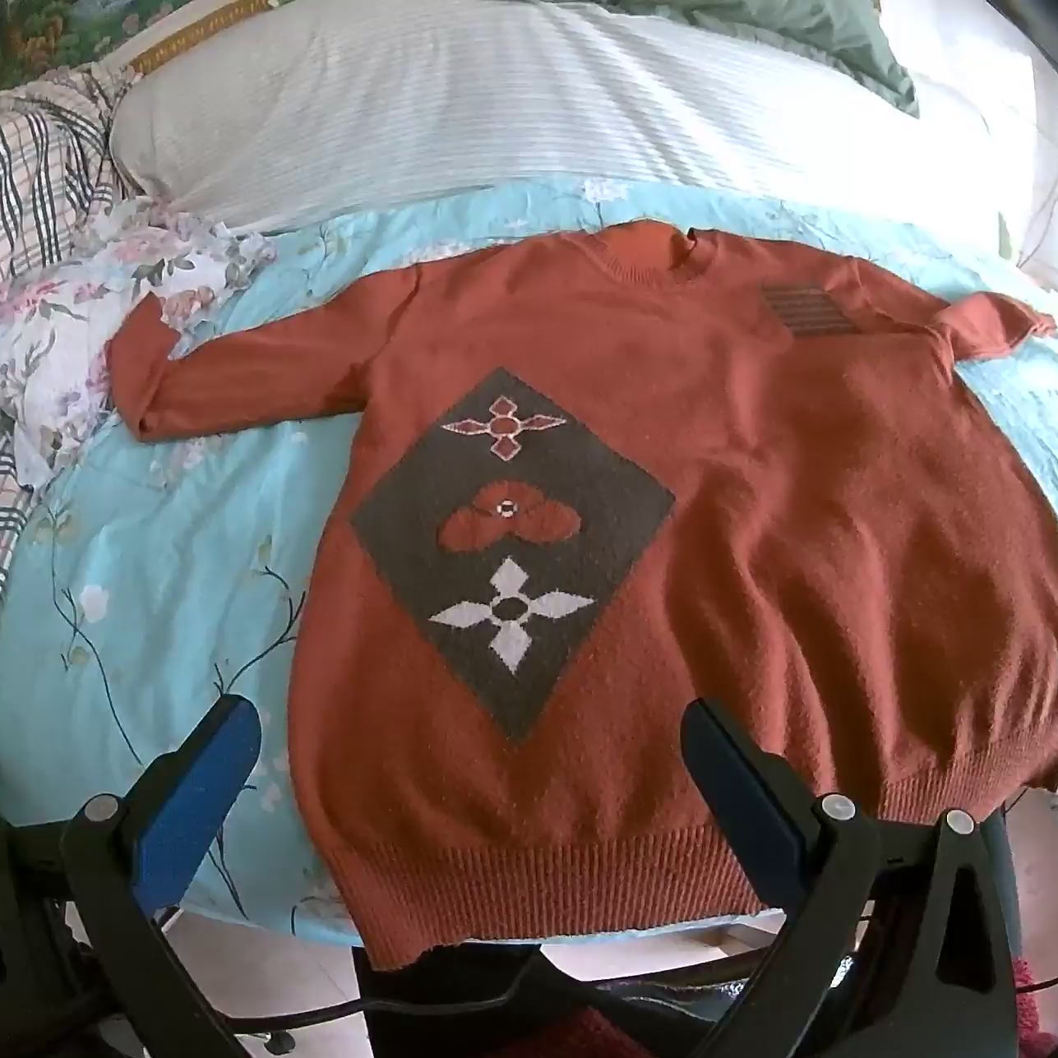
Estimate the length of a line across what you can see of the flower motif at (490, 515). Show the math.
Physical size ≈ 6.6 cm
Opposite edges: (447, 520), (571, 507)
Size in pixels = √((571 − 447)² + (520 − 507)²) = 125 px
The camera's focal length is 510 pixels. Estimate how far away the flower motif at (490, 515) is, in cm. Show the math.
Depth = focal length × physical size ÷ size in pixels = 510 × 6.6 ÷ 125 = 26.9 cm
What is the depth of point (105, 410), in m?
0.442
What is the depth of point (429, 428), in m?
0.314
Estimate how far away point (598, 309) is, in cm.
37.9
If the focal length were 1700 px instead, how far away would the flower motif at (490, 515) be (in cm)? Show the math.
Depth = focal length × physical size ÷ size in pixels = 1700 × 6.6 ÷ 125 = 89.8 cm
